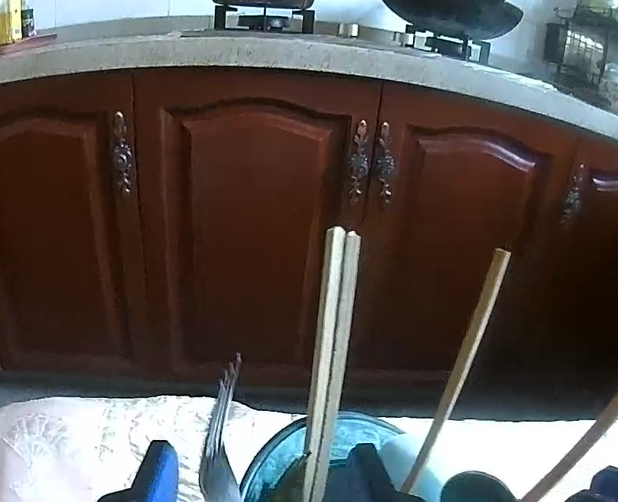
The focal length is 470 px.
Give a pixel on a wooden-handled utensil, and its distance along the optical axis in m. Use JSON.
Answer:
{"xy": [600, 430], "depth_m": 0.163}

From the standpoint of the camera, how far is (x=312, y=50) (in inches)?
27.22

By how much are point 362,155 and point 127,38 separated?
0.441 m

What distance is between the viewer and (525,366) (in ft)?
3.448

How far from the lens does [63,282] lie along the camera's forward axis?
85.4cm

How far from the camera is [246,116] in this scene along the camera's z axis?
0.751m

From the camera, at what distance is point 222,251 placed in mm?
861

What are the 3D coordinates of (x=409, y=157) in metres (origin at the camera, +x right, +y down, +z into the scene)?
(0.175, -0.167, 0.803)

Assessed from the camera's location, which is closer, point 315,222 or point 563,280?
point 315,222

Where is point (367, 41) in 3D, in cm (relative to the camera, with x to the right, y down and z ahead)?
(11.4, -39.4, 81.7)

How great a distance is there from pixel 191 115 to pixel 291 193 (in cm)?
21.7

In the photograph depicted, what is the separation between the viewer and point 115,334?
926mm

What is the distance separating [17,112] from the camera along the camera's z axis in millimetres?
688

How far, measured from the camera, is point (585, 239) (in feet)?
2.936

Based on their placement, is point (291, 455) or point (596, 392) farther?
point (596, 392)

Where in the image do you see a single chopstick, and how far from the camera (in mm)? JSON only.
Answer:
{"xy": [462, 365], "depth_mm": 190}

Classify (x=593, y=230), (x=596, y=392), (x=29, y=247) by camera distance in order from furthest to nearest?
(x=596, y=392), (x=593, y=230), (x=29, y=247)

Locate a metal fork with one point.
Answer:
(219, 457)

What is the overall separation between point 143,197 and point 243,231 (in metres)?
0.190

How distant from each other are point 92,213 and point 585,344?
45.30 inches
